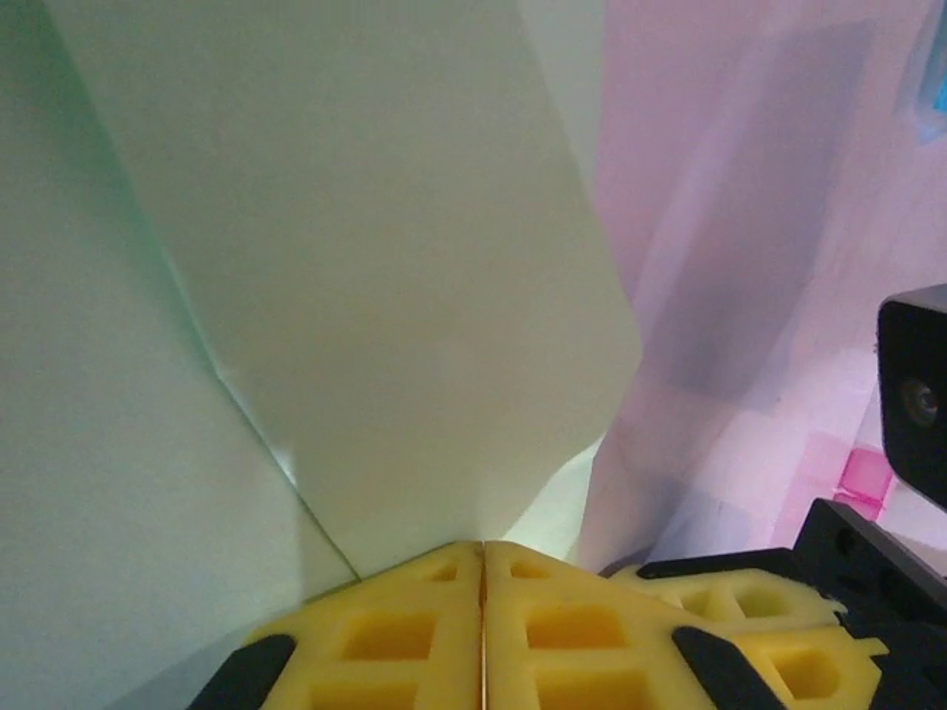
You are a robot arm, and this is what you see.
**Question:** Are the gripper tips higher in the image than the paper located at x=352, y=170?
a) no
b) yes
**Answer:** a

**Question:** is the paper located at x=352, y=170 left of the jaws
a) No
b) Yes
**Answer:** b

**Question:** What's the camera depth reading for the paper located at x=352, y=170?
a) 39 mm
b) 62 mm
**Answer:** b

